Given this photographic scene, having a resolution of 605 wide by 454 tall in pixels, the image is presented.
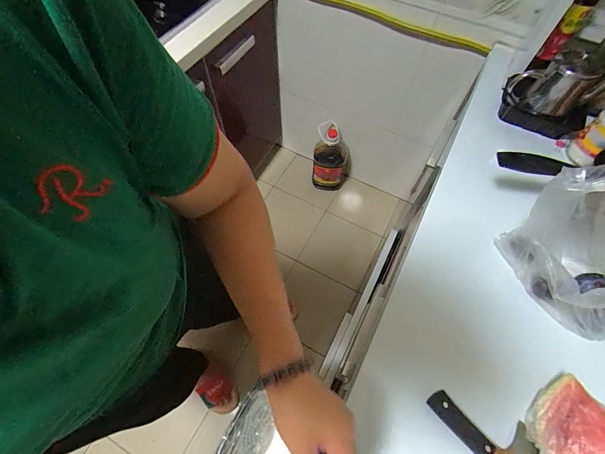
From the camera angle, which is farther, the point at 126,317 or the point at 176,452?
the point at 176,452

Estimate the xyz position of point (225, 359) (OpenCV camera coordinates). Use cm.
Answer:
(-28.4, 48.8, 113.7)

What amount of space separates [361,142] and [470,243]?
829 millimetres

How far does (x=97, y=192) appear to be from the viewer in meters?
0.193

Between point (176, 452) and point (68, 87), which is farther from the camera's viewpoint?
point (176, 452)

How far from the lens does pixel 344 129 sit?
4.689ft

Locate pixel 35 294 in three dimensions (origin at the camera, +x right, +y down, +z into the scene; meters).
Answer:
(-0.156, 0.039, 0.180)

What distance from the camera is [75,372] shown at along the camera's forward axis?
0.216 metres

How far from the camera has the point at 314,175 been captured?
60.09 inches

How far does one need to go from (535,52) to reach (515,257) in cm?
47.7

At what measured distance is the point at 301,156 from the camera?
170.7 cm

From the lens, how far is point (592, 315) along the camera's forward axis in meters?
0.463

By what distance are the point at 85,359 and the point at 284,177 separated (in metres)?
1.492

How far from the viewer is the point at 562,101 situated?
622 millimetres

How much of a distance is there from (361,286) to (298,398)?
1084mm

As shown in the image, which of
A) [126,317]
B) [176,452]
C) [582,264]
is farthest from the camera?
[176,452]

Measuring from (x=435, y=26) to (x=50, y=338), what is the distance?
1056 millimetres

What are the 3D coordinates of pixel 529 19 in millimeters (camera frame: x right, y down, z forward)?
(546, -498, 742)

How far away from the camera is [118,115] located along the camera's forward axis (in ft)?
0.614

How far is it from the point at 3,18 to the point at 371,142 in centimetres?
138.9

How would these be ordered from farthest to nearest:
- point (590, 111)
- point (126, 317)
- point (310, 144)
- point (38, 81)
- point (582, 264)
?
point (310, 144) → point (590, 111) → point (582, 264) → point (126, 317) → point (38, 81)

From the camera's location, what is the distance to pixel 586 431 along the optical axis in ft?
1.248

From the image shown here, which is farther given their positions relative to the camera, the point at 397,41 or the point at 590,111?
the point at 397,41
